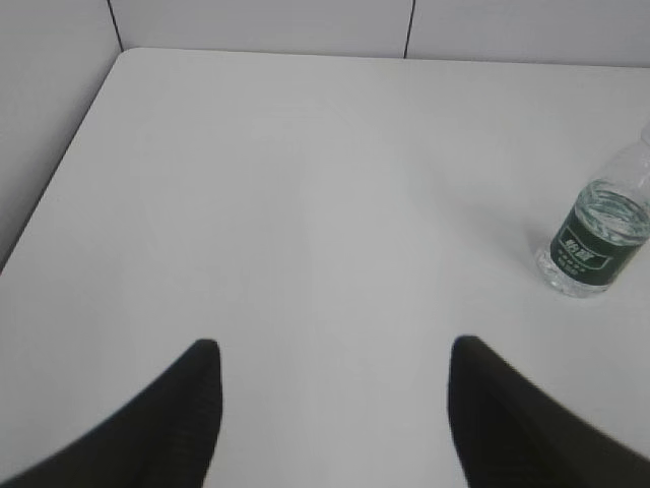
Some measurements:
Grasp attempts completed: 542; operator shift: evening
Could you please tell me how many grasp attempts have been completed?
542 grasp attempts
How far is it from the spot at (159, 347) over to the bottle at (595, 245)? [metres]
0.353 meters.
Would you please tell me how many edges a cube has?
A cube has twelve edges.
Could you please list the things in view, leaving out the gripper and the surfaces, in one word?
Bottle
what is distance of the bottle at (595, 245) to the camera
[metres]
0.397 meters.
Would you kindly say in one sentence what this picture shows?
A clear plastic bottle with a dark green label stands on a plain white surface, with two dark gripper fingers in the foreground.
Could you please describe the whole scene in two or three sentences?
A mostly empty white surface fills the view, with pale panels along its back and left edges. A clear bottle with a dark green label and white writing stands at the right, its top cut off by the edge of the photo. Two dark, blurry gripper fingers reach in from the bottom.
